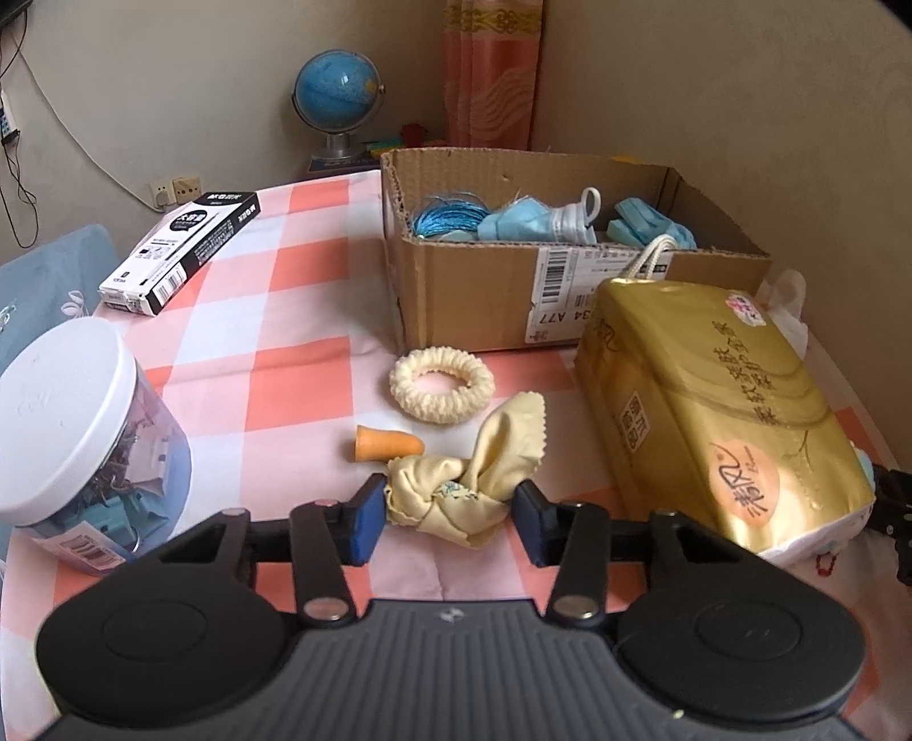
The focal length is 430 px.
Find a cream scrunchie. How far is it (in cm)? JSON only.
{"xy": [463, 402], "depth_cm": 19.1}
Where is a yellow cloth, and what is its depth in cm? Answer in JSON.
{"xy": [457, 500], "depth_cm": 13.9}
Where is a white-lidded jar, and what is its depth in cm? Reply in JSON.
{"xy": [93, 451], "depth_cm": 10.5}
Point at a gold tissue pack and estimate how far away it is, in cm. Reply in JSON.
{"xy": [717, 428], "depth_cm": 12.1}
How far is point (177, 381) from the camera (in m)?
0.21
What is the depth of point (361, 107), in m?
0.82
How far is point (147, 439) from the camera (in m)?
0.14
